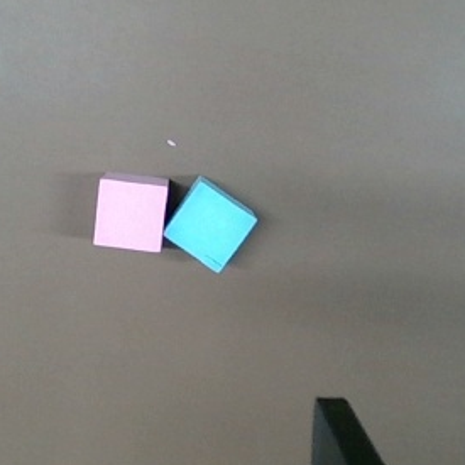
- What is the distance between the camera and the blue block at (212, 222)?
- Maybe 578 millimetres.
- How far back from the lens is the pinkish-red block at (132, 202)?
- 575 millimetres from the camera.
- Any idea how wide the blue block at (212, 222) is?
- Roughly 63 millimetres.
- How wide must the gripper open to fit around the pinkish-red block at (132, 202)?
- I'd put it at 61 millimetres.
